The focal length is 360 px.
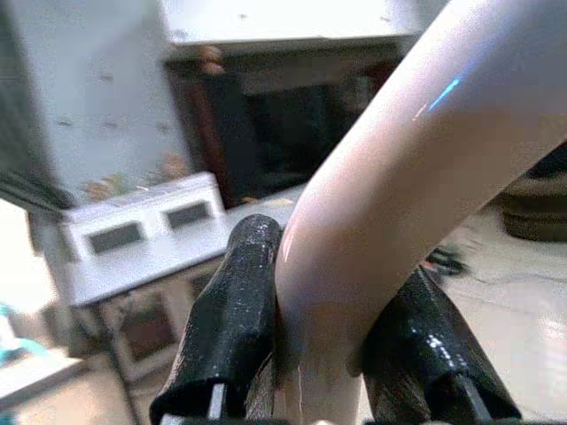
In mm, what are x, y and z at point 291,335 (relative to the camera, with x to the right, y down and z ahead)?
(2, 23, 66)

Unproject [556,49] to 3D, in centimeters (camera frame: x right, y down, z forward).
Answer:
(4.2, -2.5, 5.4)

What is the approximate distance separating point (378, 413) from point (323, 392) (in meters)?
0.013

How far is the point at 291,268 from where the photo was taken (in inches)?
2.45

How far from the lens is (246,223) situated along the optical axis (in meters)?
0.094

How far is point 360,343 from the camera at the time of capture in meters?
0.067

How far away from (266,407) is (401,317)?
2.7 cm

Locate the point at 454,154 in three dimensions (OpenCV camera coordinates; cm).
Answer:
(2.9, -1.0, 6.1)

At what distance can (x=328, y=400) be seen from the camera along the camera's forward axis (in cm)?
7.7

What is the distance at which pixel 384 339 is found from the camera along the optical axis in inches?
2.44

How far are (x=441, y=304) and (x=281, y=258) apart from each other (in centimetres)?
2.9

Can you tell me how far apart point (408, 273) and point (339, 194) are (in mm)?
18

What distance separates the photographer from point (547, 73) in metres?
0.055

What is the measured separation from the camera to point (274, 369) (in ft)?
0.197

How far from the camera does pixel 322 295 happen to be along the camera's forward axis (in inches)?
2.40

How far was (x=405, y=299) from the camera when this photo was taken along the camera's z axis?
0.203 feet

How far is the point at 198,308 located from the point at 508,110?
0.061m

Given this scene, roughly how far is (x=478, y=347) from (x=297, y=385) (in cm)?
3.5
